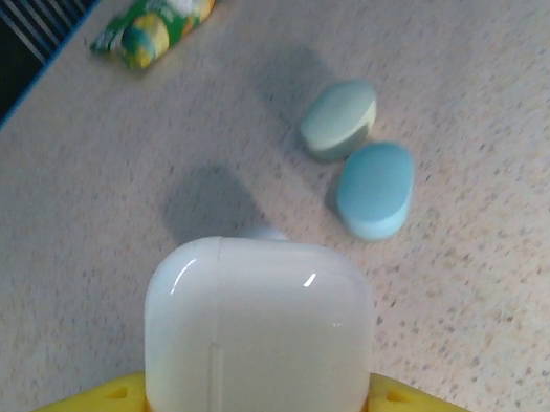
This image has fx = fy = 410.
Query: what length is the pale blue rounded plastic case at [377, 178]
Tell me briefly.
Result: I'd guess 5.9 centimeters.
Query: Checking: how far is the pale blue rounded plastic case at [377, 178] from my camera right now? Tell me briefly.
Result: I'd estimate 23.2 centimeters.
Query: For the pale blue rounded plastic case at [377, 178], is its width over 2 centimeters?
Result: Yep
